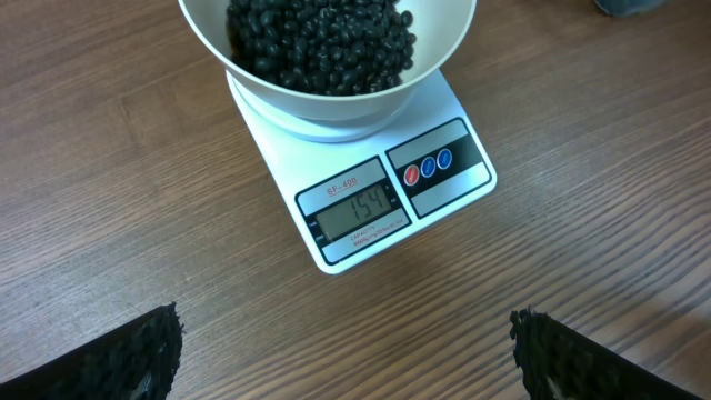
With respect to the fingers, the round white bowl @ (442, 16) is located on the right.
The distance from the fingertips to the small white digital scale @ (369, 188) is 16.7 cm.
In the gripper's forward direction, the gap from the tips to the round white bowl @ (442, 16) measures 19.2 cm.
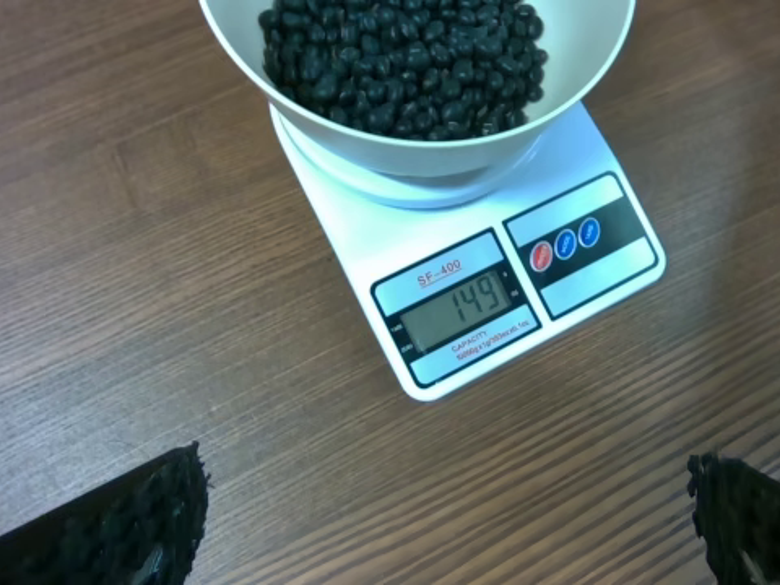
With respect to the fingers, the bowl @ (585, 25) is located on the right.
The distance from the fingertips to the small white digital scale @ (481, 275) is 16.8 cm.
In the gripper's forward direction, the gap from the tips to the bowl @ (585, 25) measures 19.1 cm.
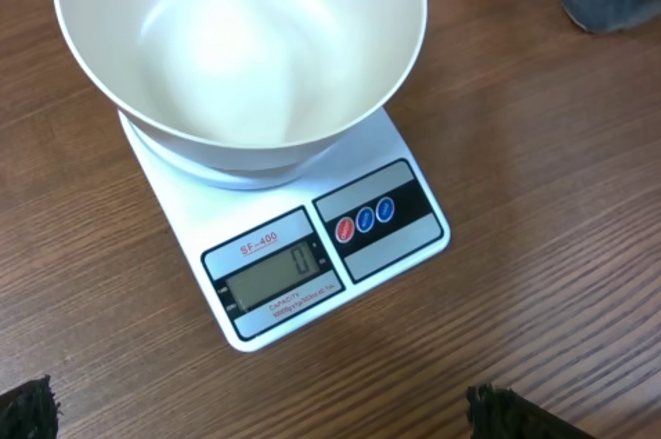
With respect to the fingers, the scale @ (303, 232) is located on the right.
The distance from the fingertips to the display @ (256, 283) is 15.9 cm.
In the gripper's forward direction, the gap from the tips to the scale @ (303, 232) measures 16.8 cm.
